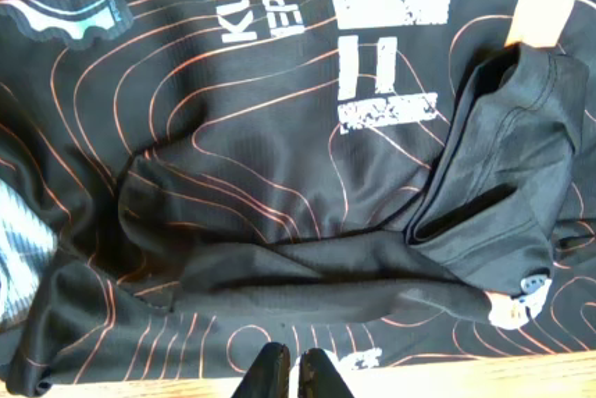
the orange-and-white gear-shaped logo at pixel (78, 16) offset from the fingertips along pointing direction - 9.8 cm
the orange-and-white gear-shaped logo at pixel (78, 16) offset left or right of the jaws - left by 7.6 cm
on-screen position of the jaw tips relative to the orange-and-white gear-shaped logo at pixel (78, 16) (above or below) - below
